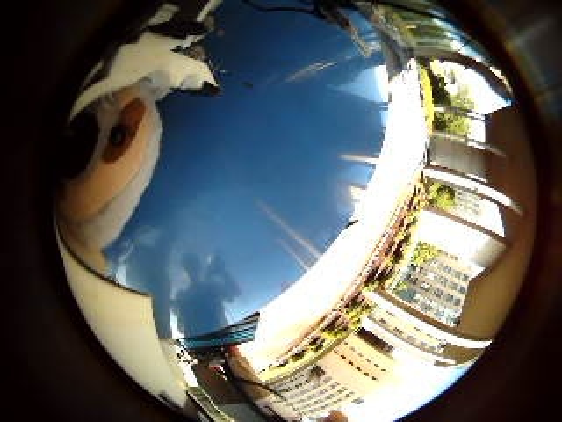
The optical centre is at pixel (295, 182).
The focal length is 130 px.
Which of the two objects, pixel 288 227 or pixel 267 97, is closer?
pixel 267 97

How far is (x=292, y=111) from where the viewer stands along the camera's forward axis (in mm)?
125

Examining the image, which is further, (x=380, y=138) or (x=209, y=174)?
(x=380, y=138)

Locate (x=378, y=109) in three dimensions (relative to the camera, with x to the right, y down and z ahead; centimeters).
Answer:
(19.3, -19.1, 23.6)

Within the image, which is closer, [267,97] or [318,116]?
[267,97]

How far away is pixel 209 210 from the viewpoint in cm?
10.4

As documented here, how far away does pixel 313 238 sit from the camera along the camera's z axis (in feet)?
0.666

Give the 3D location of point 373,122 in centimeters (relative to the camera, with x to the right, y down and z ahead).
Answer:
(16.7, -15.0, 23.0)

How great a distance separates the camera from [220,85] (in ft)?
0.259

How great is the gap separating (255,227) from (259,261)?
0.049 meters

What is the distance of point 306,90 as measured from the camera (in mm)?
126

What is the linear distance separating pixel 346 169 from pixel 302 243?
0.137 metres

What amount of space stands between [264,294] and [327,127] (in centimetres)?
26.3

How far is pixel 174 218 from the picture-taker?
0.086m

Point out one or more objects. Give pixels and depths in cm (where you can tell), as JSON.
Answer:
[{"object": "blue tabletop", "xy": [262, 176], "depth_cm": 12.7}, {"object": "bright white band", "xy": [385, 203]}]

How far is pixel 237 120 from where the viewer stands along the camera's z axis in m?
0.098

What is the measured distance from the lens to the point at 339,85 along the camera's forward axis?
0.497 ft

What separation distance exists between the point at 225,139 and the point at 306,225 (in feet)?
0.480
